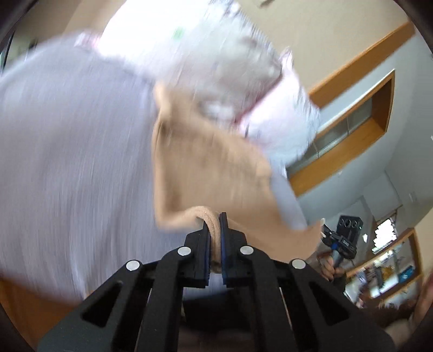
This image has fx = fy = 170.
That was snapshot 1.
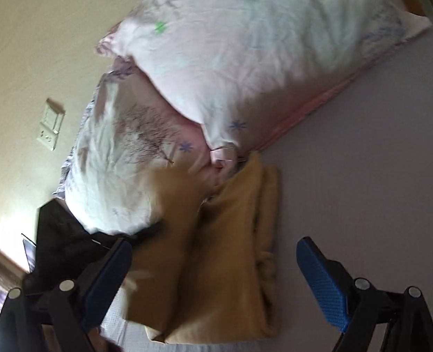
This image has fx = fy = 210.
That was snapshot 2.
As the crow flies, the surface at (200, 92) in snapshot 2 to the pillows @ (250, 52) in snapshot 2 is 9.8 cm.
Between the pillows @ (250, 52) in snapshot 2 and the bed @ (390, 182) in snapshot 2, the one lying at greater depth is the pillows.
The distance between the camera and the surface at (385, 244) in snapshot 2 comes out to 12.4 cm.
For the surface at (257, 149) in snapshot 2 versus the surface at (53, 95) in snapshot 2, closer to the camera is the surface at (257, 149) in snapshot 2.
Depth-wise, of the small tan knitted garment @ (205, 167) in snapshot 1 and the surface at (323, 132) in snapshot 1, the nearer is the small tan knitted garment @ (205, 167) in snapshot 1.
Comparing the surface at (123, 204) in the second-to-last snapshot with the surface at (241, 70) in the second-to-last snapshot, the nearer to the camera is the surface at (123, 204) in the second-to-last snapshot.
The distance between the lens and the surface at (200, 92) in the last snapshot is 30.7 cm.
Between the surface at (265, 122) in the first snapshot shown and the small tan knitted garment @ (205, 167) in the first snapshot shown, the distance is 43.7 cm.
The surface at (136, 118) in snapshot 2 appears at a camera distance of 38.0 cm.
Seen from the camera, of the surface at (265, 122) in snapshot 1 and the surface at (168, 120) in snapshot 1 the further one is the surface at (265, 122) in snapshot 1.
